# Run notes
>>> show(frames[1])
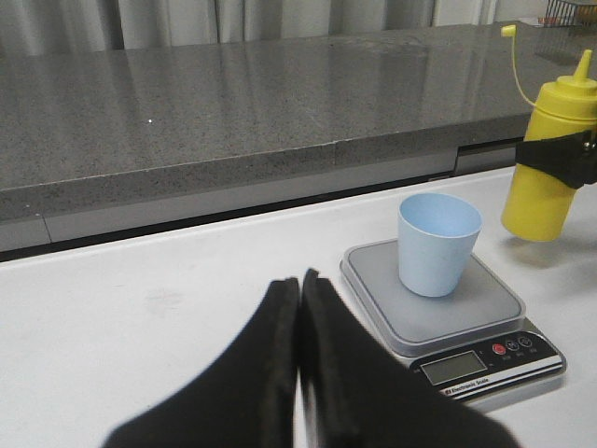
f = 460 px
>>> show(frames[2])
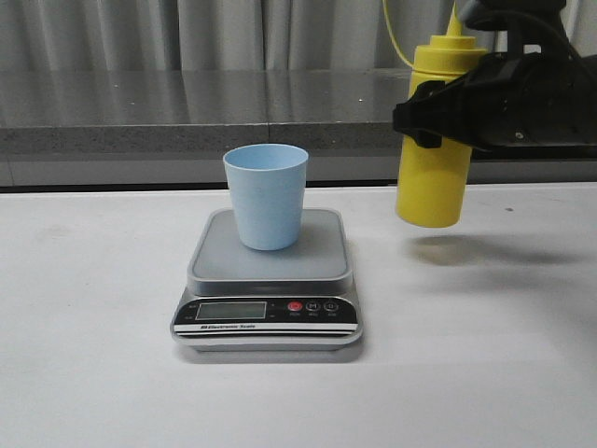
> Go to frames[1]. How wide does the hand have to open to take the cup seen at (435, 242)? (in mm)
67
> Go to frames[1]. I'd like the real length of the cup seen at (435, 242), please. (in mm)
102
